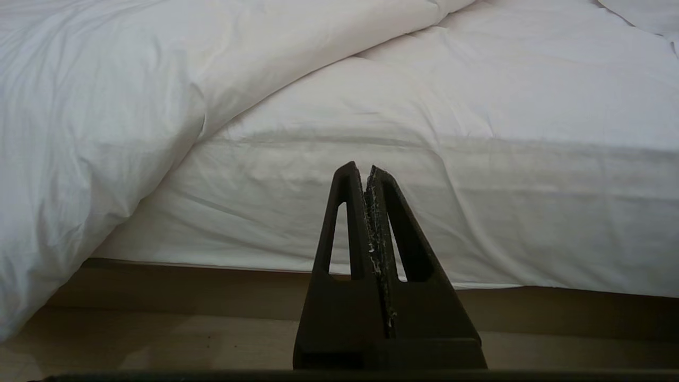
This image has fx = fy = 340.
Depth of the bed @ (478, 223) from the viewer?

399 millimetres

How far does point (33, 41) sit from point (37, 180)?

174 millimetres

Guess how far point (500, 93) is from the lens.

390 millimetres

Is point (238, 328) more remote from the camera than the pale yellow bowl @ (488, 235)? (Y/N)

This image doesn't seem to have a pale yellow bowl in it.

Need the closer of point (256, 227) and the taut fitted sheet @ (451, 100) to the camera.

the taut fitted sheet @ (451, 100)

